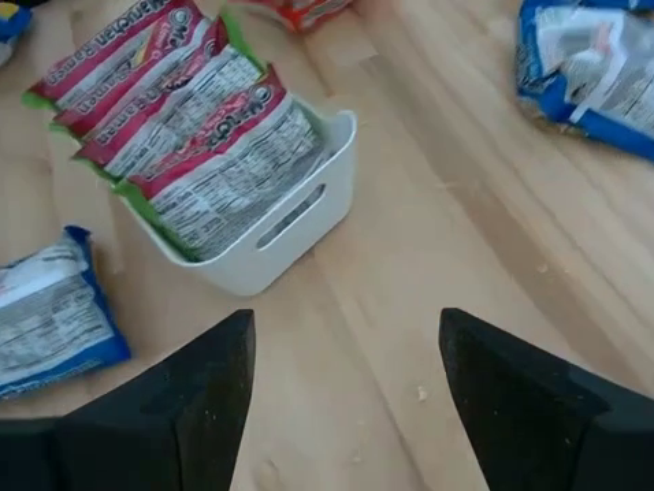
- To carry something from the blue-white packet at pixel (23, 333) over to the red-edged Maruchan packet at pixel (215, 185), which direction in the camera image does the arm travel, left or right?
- Right.
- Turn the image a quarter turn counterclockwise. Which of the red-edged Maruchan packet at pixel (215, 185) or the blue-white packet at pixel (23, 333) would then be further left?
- The red-edged Maruchan packet.
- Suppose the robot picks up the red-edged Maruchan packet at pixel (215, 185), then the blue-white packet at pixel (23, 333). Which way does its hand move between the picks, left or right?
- Left.
